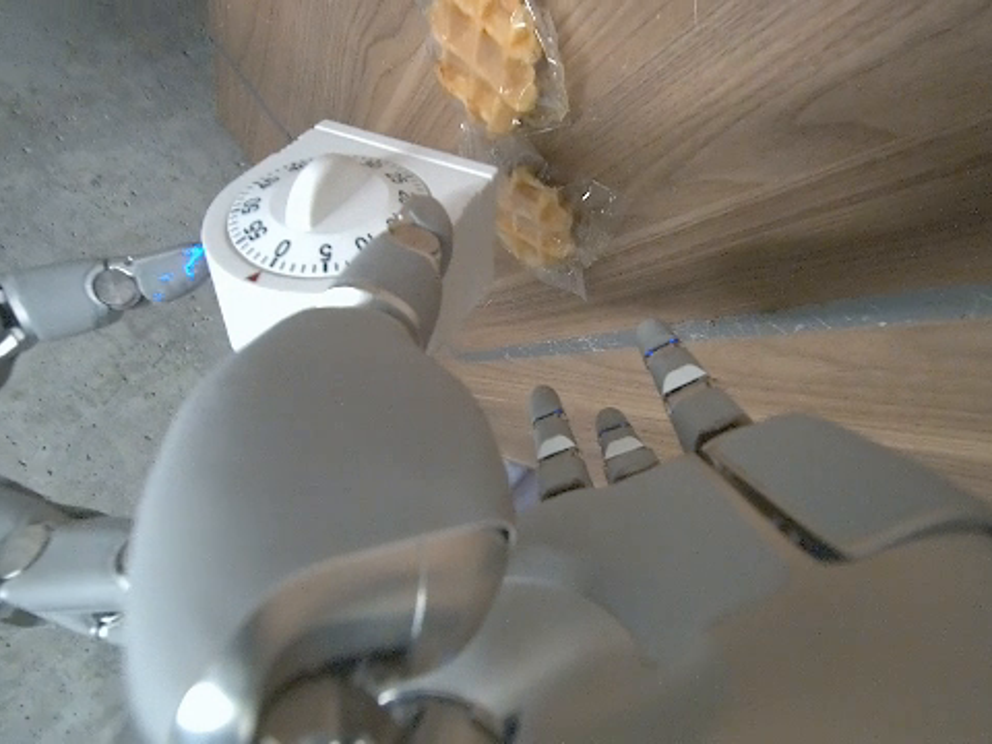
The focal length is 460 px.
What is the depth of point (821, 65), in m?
0.195
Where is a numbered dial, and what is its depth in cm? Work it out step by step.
Pixel: (315, 207)
Opposite edges: (254, 265), (372, 158)
Apparent size = √((372 − 254)² + (265 − 158)²) = 159 px
True size ≈ 4.7 cm
Depth = focal length × true size / apparent size = 460 × 4.7 / 159 = 13.6 cm
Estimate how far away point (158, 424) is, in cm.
82.1
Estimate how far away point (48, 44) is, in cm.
74.2
